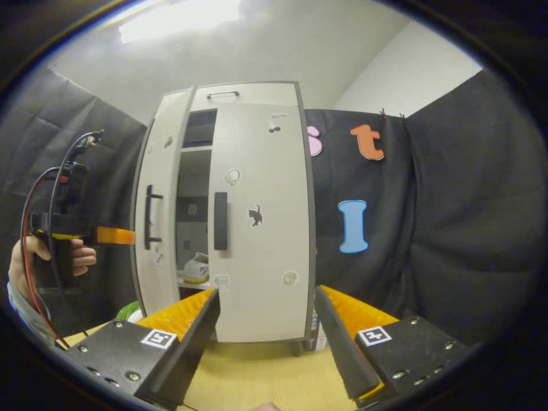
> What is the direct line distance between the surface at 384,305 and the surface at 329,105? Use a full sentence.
distance from the surface at 384,305 to the surface at 329,105 is roughly 2647 mm
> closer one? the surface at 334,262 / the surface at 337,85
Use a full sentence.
Between the surface at 334,262 and the surface at 337,85, the one that comes first in depth is the surface at 334,262.
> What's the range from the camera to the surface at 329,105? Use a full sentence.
Seen from the camera, the surface at 329,105 lies at a depth of 2205 mm.
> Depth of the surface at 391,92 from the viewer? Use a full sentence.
Relative to the camera, the surface at 391,92 sits at a depth of 1088 mm.
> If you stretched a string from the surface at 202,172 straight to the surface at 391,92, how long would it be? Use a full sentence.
Measured in 3D, the distance from the surface at 202,172 to the surface at 391,92 is 1639 mm.
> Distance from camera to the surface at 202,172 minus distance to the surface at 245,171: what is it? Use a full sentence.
In this image, the surface at 202,172 is behind the surface at 245,171 by roughly 280 mm.
